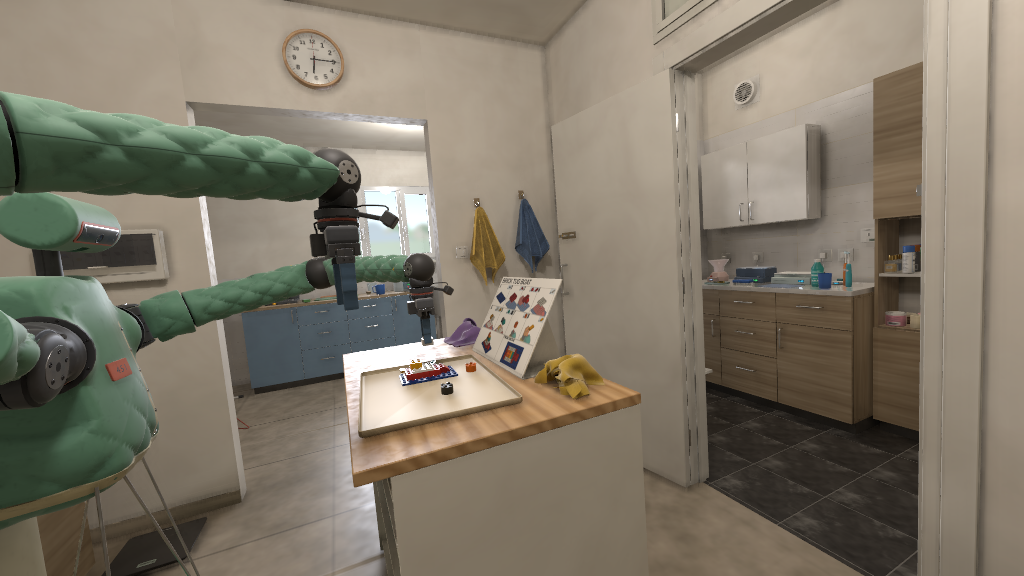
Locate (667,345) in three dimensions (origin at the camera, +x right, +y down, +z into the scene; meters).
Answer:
(0.760, 0.281, 1.881)

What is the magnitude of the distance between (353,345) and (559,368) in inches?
149.18

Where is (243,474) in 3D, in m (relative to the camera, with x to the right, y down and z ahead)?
(-1.503, 1.044, 2.155)

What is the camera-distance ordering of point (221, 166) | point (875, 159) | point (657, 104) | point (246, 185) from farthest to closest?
point (875, 159)
point (657, 104)
point (246, 185)
point (221, 166)

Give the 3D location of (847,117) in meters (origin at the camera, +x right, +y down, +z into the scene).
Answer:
(2.143, -1.089, 2.459)

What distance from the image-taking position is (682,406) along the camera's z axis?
185.1cm

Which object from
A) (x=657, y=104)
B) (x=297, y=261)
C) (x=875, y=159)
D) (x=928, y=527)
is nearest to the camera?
(x=928, y=527)

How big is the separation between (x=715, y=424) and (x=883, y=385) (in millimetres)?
924

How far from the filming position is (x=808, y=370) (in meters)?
2.408

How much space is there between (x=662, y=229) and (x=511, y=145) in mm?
1285

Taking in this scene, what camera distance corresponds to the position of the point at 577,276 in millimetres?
2340

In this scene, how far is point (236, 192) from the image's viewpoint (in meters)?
0.500

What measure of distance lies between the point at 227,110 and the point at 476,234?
1.481 metres

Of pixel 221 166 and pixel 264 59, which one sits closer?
pixel 221 166

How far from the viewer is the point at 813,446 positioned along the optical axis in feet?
7.142

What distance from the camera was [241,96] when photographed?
78.55 inches

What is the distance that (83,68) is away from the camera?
174.6 cm

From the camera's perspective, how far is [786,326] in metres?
2.500

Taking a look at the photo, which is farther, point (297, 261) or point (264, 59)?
point (297, 261)

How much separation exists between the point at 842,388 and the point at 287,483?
3.270 metres

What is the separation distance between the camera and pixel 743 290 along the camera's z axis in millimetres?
2727

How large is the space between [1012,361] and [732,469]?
131.7 centimetres

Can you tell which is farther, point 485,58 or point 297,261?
point 297,261
